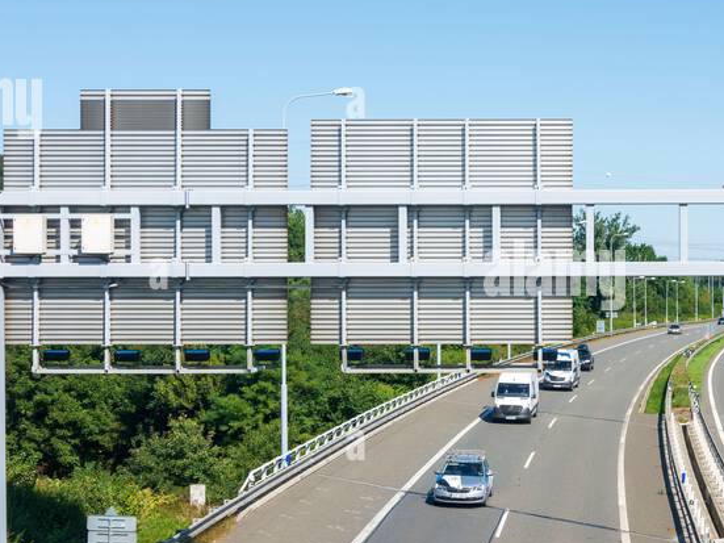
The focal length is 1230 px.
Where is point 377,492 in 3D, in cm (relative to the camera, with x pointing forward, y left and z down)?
(3251, -42, 580)

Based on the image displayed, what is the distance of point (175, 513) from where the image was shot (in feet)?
106

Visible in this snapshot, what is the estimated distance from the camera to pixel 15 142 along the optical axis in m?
19.8

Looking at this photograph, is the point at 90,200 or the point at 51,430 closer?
the point at 90,200

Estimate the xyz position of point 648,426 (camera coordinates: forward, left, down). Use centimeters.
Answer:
(4797, -1135, 616)

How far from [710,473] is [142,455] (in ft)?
117

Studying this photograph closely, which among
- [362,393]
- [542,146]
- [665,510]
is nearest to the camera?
[542,146]

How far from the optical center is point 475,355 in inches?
2676

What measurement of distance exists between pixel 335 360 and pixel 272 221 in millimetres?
51302

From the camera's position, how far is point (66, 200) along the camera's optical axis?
19.2 meters

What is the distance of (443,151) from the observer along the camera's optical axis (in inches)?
727

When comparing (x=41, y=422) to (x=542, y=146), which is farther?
(x=41, y=422)

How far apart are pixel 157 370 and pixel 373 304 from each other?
3.45 metres

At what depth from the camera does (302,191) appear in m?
18.7

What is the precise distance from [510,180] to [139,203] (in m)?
5.51

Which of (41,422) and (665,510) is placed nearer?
(665,510)

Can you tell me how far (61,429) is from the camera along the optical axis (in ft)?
223

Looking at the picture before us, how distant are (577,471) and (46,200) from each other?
71.3 feet

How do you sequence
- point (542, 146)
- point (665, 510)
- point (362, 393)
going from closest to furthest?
point (542, 146) → point (665, 510) → point (362, 393)

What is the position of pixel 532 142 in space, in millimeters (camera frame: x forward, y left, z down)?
(18157, -2514, -1902)

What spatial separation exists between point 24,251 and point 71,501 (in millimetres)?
20036

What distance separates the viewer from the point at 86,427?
6724cm

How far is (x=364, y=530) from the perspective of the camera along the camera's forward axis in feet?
90.0
